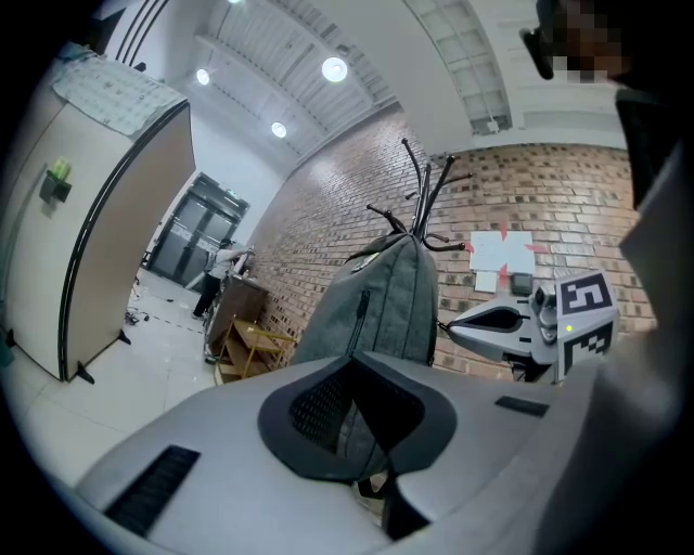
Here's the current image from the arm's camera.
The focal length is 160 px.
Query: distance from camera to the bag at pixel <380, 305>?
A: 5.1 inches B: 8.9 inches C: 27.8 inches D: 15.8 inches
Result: B: 8.9 inches
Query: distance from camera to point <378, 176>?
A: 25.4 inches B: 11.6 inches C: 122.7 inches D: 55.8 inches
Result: D: 55.8 inches
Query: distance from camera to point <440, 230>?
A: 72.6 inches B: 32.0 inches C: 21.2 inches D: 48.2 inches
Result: B: 32.0 inches
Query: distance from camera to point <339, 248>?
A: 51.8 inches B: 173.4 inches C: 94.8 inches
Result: A: 51.8 inches
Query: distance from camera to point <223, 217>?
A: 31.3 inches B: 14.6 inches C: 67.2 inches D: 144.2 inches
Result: D: 144.2 inches
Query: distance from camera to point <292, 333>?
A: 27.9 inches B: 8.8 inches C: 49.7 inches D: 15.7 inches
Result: C: 49.7 inches
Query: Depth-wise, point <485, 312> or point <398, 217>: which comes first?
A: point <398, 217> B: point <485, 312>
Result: B: point <485, 312>
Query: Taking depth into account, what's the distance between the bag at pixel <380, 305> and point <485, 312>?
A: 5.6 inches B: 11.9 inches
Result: A: 5.6 inches
